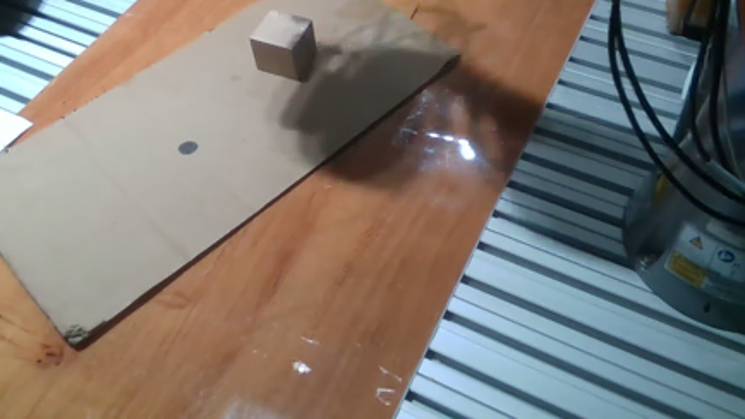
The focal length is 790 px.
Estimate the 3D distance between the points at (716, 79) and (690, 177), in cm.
8.9
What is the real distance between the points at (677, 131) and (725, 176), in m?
0.07
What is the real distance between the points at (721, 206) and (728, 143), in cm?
5.7
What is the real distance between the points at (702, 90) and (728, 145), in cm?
5.9
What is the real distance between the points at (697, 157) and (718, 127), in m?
0.03
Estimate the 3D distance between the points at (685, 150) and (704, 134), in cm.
2.4
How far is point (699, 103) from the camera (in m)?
0.71
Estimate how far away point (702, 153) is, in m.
0.69
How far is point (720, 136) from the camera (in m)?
0.68
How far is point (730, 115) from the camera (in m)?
0.68
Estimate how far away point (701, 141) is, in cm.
69.2
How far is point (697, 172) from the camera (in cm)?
69.4
